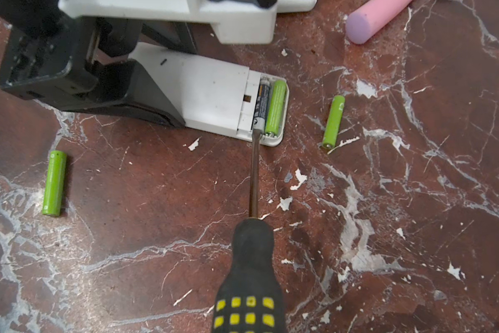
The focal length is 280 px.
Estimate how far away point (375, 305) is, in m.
0.211
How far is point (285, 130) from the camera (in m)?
0.235
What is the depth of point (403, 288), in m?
0.216
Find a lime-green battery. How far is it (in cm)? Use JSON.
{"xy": [54, 187], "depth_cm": 19.7}
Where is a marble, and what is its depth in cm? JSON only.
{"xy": [478, 203], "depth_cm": 23.9}
